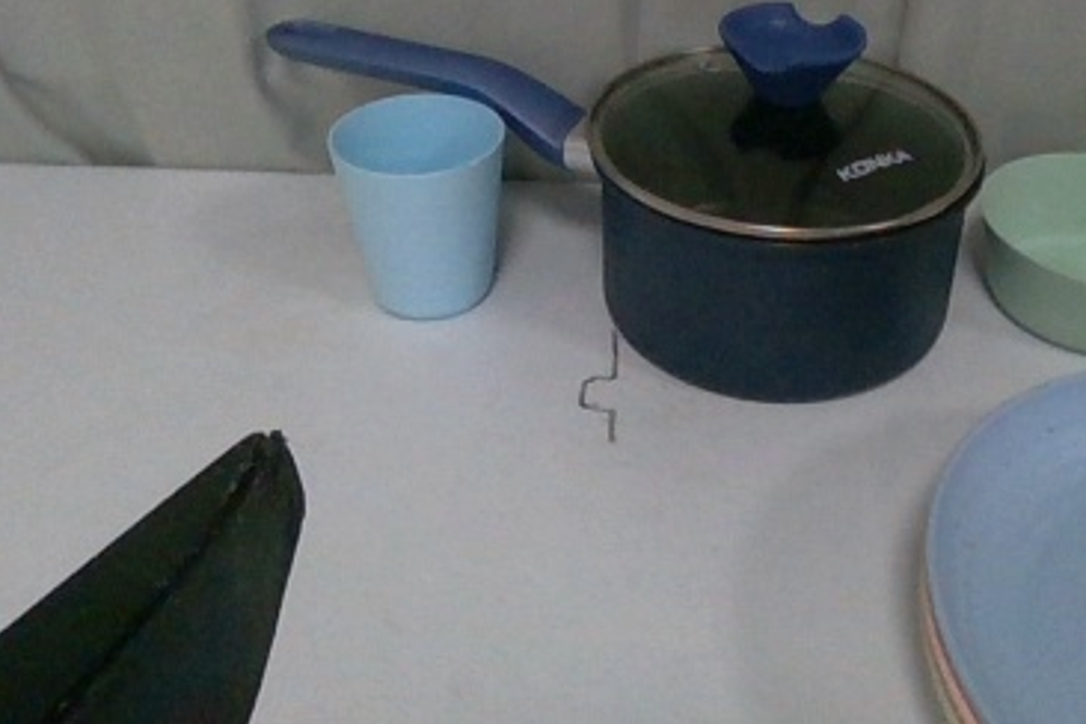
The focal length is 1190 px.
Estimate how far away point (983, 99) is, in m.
0.592
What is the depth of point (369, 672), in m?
0.380
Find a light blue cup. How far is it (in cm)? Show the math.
Location: (449, 253)
Opposite edges: (415, 96), (415, 316)
Size in pixels = 316 - 96 = 220 px
True size ≈ 10.1 cm
Depth = focal length · true size / size in pixels = 1190 · 10.1 / 220 = 54.6 cm
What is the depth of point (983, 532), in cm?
40.8
